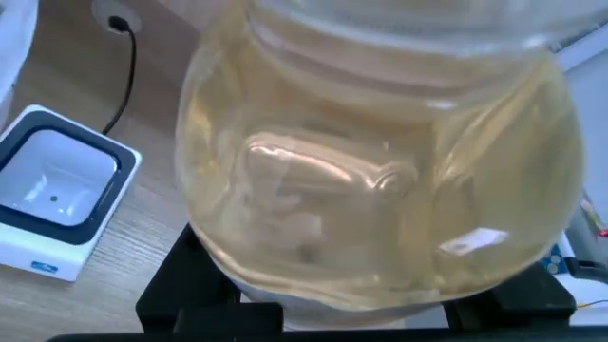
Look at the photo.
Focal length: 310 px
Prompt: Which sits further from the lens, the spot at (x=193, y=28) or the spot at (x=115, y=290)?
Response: the spot at (x=193, y=28)

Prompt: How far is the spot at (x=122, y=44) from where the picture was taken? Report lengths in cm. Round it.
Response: approx. 40 centimeters

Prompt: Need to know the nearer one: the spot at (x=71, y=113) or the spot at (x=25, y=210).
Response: the spot at (x=25, y=210)

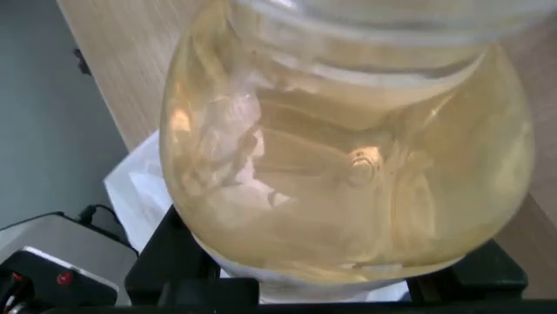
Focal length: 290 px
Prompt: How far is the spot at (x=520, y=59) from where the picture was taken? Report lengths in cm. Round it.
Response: approx. 36 centimeters

